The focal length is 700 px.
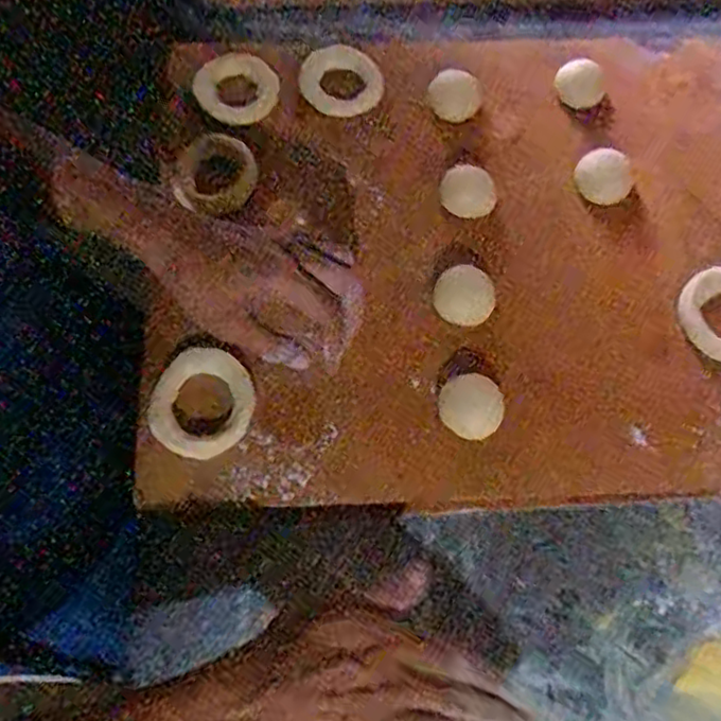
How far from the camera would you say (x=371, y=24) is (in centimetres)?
69.3

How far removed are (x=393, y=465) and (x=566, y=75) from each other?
0.41 metres

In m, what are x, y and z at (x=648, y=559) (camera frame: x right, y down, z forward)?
(0.209, 0.144, 0.509)

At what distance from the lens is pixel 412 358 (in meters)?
0.55

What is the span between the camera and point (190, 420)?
1.693 feet

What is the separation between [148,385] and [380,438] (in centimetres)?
17.7

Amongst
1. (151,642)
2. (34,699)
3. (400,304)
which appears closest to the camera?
(34,699)

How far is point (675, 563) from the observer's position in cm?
50.9

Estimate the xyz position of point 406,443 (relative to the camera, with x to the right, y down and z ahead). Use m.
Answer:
(0.035, 0.063, 0.529)

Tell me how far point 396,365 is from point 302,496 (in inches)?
4.90

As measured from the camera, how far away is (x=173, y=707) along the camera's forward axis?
0.45 m

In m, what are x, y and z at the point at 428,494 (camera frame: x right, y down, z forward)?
(0.050, 0.099, 0.518)

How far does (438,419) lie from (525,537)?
10.6 centimetres

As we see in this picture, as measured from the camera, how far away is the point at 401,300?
572 mm

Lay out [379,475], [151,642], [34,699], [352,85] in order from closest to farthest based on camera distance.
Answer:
[34,699], [151,642], [379,475], [352,85]

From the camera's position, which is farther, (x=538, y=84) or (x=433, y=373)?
(x=538, y=84)

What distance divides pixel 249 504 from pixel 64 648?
0.479ft

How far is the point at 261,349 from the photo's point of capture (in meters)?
0.54

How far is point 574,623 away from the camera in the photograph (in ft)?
1.60

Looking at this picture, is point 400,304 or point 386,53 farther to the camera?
point 386,53

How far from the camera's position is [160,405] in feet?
1.69

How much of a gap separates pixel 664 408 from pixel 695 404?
0.02 m

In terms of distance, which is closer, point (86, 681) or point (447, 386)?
point (86, 681)
